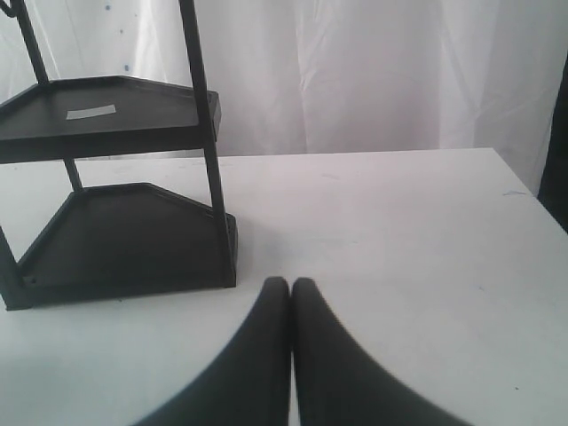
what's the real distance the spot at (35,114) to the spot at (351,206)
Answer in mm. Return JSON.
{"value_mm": 381}
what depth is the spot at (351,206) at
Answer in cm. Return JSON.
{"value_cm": 58.6}
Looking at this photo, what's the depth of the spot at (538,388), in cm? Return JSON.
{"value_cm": 33.1}
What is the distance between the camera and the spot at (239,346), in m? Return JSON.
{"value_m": 0.082}
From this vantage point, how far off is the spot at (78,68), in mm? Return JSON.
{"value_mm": 788}
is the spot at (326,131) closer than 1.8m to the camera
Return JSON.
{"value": true}
